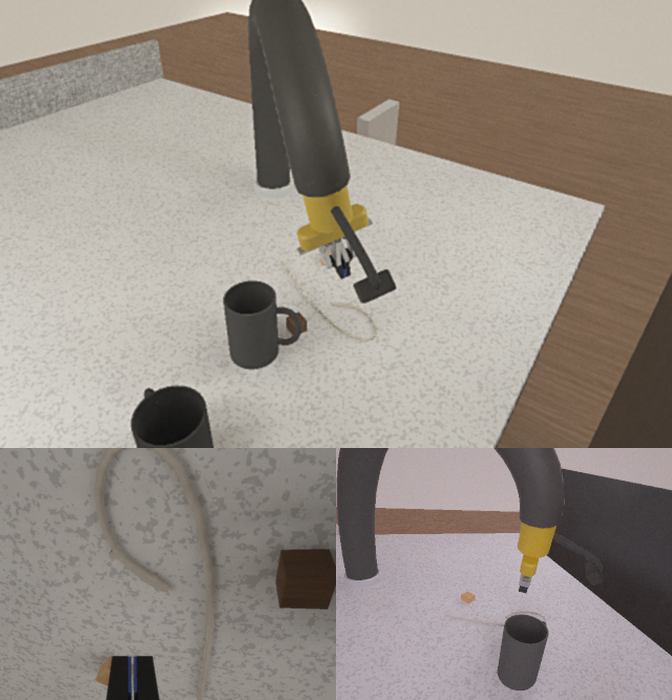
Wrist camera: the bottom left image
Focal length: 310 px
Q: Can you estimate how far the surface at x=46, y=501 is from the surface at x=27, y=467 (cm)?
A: I get 2.2 centimetres.
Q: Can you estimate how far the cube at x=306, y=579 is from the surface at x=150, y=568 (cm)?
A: I get 9.3 centimetres.
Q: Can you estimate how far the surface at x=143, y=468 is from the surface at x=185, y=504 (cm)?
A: I get 3.0 centimetres.
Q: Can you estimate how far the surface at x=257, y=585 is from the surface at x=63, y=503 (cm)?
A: I get 13.3 centimetres.
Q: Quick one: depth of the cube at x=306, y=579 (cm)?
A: It's roughly 17.1 centimetres from the lens.
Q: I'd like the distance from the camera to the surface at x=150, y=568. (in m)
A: The depth is 0.212 metres.
